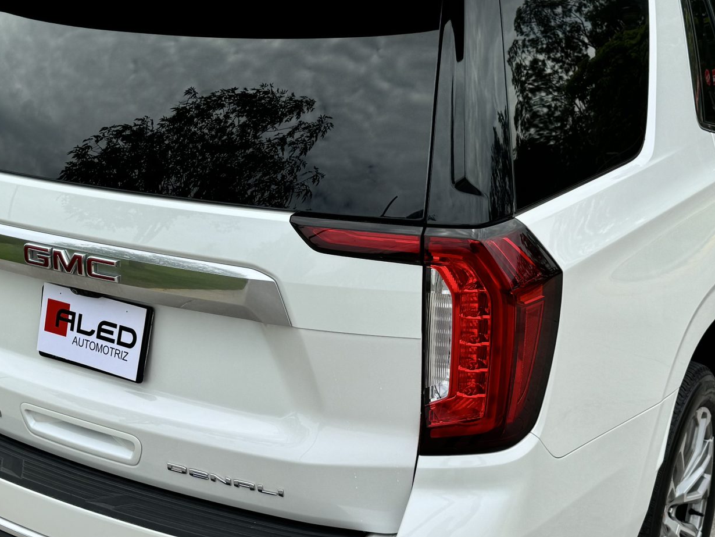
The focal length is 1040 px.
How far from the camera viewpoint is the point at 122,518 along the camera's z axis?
208 centimetres

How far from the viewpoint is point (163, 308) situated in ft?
6.68

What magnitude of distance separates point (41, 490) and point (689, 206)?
1.65 metres

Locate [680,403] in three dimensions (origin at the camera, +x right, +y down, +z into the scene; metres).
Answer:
(0.79, 0.33, 2.60)

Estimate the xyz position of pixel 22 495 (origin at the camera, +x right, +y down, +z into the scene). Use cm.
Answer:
(-72, 49, 221)

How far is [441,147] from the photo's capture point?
1869mm

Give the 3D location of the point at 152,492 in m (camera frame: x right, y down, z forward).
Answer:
(-0.42, 0.46, 2.14)

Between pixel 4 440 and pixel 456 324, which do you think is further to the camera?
pixel 4 440

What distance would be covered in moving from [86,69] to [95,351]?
2.02ft

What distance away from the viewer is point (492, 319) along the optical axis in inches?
72.5

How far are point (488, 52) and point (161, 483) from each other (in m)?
1.07

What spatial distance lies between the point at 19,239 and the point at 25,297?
0.50ft

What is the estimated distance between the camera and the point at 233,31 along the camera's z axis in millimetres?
2087

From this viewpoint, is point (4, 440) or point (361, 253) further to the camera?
point (4, 440)

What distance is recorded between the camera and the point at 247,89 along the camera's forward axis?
2.04 meters

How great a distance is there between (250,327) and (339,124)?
16.3 inches

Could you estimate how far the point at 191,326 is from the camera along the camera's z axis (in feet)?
6.63

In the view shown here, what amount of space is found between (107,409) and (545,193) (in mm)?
983

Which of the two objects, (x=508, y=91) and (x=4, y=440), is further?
(x=4, y=440)

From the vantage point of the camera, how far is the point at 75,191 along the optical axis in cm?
212

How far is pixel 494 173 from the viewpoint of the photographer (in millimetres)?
1890
